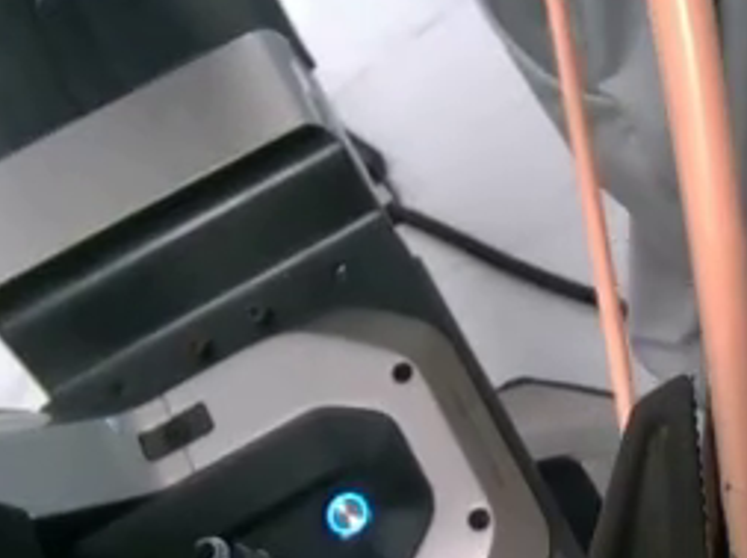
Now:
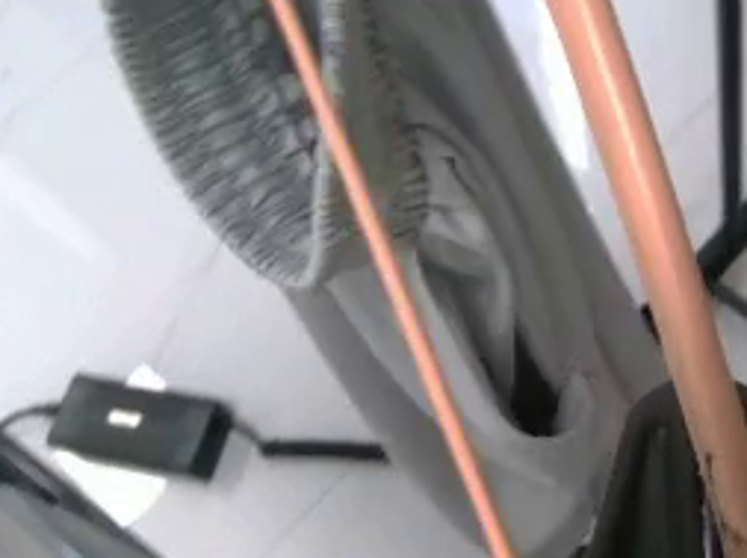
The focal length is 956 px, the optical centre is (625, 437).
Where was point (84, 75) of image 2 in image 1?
out of view
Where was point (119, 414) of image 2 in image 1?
hidden
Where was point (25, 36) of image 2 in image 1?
out of view
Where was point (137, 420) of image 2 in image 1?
hidden
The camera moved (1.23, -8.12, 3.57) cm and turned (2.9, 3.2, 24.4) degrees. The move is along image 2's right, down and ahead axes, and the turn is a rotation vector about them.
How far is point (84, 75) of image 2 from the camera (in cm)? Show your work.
In image 1: out of view, so can't triangulate
Estimated depth ≈ 137.3 cm
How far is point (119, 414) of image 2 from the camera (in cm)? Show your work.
In image 1: hidden, so can't triangulate
Estimated depth ≈ 114.7 cm
